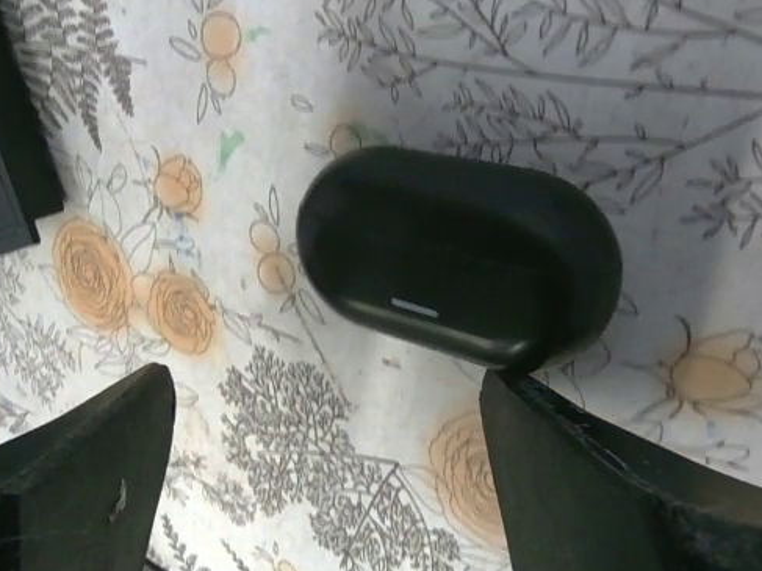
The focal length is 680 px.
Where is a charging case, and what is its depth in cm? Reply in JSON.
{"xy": [459, 249], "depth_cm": 12.3}
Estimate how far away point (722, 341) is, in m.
0.125
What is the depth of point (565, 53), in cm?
12.5
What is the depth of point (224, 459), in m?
0.218
